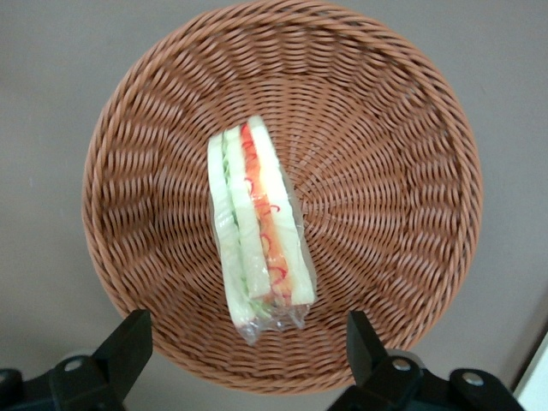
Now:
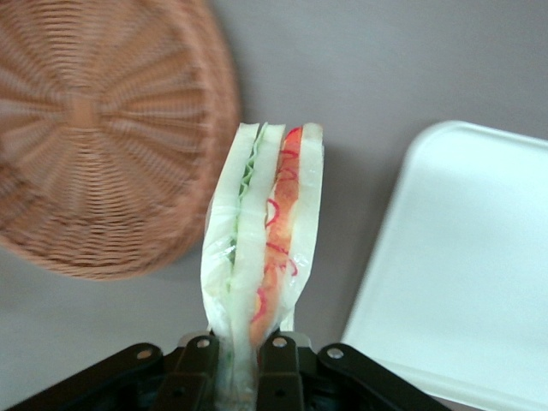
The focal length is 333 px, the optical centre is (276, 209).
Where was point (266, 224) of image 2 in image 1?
moved
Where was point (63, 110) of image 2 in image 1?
hidden
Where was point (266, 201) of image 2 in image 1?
moved
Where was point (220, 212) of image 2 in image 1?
moved
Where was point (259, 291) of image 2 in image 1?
moved
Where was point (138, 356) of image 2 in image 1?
on the gripper
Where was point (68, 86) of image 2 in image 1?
hidden
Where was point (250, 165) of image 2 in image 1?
moved
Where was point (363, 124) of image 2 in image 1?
[531, 259]
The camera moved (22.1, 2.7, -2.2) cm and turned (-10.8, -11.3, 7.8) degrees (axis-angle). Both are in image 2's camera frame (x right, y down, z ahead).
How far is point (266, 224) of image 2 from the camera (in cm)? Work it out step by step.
In image 1: it moved, so can't triangulate
Depth by eye: about 14.0 cm
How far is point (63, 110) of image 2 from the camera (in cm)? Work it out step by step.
In image 1: hidden, so can't triangulate
Depth by eye: about 29.4 cm
